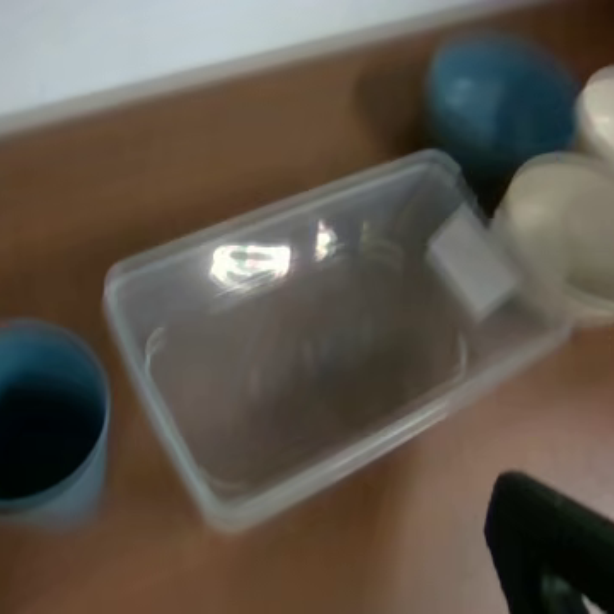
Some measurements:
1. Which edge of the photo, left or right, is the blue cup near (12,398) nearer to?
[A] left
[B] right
[A]
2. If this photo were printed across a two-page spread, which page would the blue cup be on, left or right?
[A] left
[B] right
[A]
